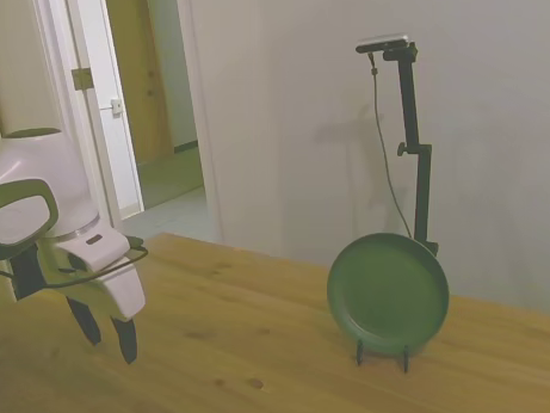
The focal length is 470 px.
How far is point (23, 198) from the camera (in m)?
0.530
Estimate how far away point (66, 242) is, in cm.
60.2
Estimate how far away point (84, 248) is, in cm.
59.5
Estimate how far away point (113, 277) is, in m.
0.594
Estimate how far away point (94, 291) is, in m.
0.631
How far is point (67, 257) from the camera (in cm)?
59.9
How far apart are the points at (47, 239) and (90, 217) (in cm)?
5.9
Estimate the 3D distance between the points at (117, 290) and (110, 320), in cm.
8.5
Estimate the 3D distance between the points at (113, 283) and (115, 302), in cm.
2.6
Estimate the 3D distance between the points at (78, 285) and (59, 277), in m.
0.049
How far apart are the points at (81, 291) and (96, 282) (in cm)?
5.1
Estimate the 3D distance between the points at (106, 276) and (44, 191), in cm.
13.0
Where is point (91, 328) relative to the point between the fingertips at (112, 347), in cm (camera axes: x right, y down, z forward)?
-3.7, -2.4, 1.6
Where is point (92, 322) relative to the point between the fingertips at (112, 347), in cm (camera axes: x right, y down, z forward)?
-3.6, -3.3, 1.6
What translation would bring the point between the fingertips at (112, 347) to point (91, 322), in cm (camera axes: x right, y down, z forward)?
-3.7, -3.4, 1.5
